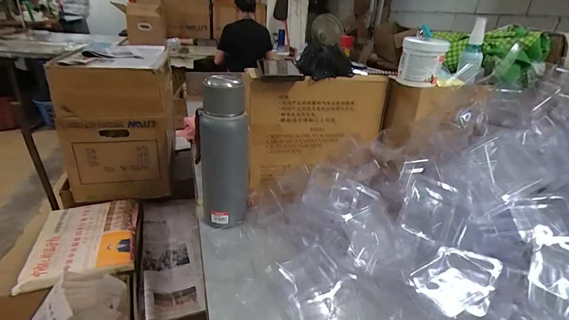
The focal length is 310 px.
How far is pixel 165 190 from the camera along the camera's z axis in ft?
3.933

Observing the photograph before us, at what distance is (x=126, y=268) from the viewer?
0.899 metres

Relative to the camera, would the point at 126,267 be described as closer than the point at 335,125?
No

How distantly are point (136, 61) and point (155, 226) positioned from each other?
616 millimetres

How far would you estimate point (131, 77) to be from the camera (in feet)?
3.203

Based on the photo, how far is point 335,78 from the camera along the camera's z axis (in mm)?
605

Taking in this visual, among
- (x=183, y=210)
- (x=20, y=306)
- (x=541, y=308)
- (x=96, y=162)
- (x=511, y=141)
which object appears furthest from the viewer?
(x=183, y=210)

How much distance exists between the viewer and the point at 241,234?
22.80 inches

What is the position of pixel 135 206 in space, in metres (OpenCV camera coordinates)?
(-0.543, 0.169, 1.140)

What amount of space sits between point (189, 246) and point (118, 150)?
42.6 cm

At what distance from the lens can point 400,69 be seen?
0.596 m

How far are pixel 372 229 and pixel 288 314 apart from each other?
0.181m

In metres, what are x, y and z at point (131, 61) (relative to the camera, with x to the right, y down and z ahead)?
(-0.559, -0.361, 1.138)

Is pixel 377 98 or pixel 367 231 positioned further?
pixel 377 98

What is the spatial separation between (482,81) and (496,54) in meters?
0.073

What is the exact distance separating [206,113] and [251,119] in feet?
0.427

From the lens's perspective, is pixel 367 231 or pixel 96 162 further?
pixel 96 162

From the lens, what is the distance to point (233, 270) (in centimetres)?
50.6

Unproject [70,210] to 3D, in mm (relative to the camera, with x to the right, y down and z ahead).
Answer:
(-753, 178, 1099)

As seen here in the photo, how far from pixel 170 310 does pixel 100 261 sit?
25.4cm

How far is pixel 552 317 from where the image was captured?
15.21 inches

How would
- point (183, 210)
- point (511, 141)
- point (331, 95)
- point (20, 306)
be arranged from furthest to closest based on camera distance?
point (183, 210), point (20, 306), point (331, 95), point (511, 141)

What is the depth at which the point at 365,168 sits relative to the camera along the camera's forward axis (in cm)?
61.7
